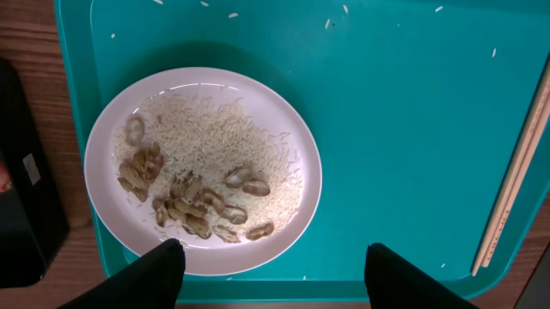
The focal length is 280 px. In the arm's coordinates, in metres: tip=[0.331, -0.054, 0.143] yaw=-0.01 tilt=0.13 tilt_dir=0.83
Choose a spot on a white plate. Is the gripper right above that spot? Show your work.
White plate: at (216, 258)
Where the gripper would land: (260, 136)
Error right in the picture ~ -0.043 m
Error up in the picture ~ -0.119 m
Picture right, in the arm's axes = (cos(yaw), sin(yaw)) = (cos(-0.01), sin(-0.01)) = (1.000, -0.010)
Picture up, in the arm's axes = (-sin(yaw), cos(yaw)) = (0.010, 1.000)
Move = error right * picture right + error up * picture up = -0.043 * (1.000, -0.010) + (-0.119) * (0.010, 1.000) = (-0.044, -0.119) m
Goal = tip + move = (0.331, -0.054) + (-0.044, -0.119) = (0.287, -0.173) m
Length of the move = sqrt((-0.044)**2 + (-0.119)**2) = 0.127 m
Lined up (within 0.02 m)? 0.127 >= 0.02, so no
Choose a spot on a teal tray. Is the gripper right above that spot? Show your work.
Teal tray: at (411, 103)
Where the gripper would land: (260, 136)
Error right in the picture ~ 0.127 m
Error up in the picture ~ 0.024 m
Picture right, in the arm's axes = (cos(yaw), sin(yaw)) = (cos(-0.01), sin(-0.01)) = (1.000, -0.010)
Picture up, in the arm's axes = (-sin(yaw), cos(yaw)) = (0.010, 1.000)
Move = error right * picture right + error up * picture up = 0.127 * (1.000, -0.010) + 0.024 * (0.010, 1.000) = (0.127, 0.023) m
Goal = tip + move = (0.331, -0.054) + (0.127, 0.023) = (0.458, -0.031) m
Length of the move = sqrt(0.127**2 + 0.023**2) = 0.129 m
Lined up (within 0.02 m)? 0.129 >= 0.02, so no
